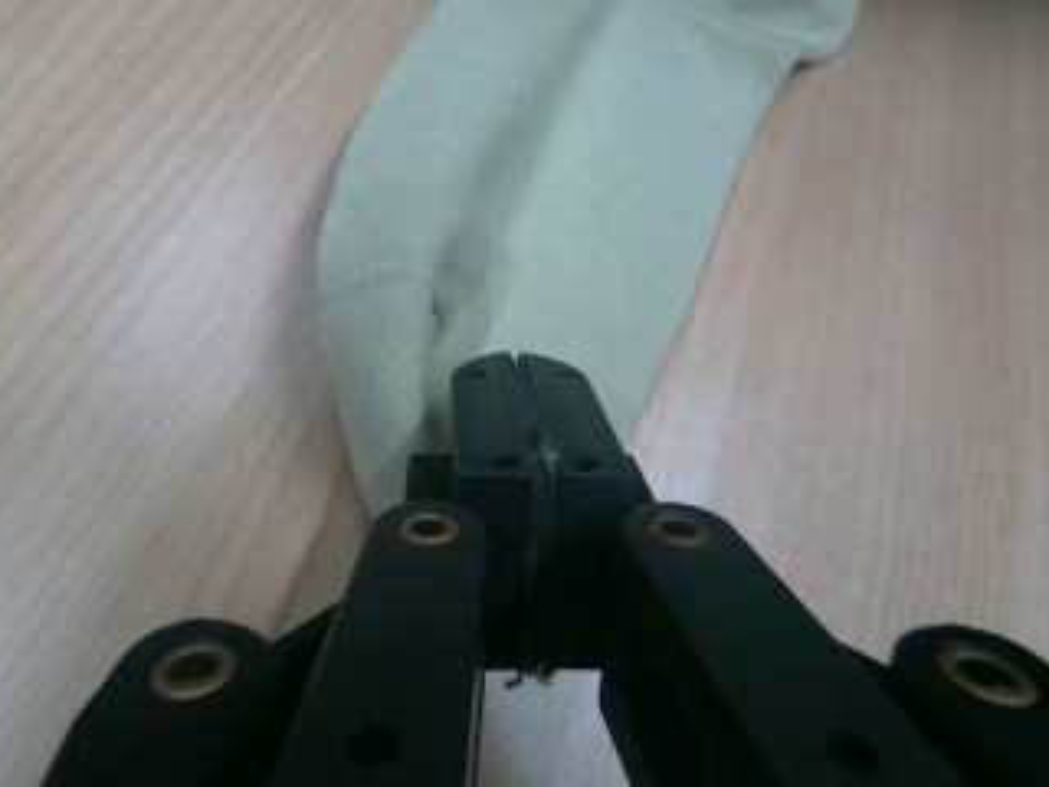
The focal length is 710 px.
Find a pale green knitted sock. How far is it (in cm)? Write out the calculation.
Pixel: (545, 155)
Endpoints: (363, 118), (690, 297)
Apparent span = sqrt((690 - 363)^2 + (297 - 118)^2) = 373 px
Real span: about 6.9 cm
Distance = focal length * real span / apparent span = 710 * 6.9 / 373 = 13.1 cm
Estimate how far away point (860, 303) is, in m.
0.143
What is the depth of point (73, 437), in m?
0.104
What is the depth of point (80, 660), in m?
0.091
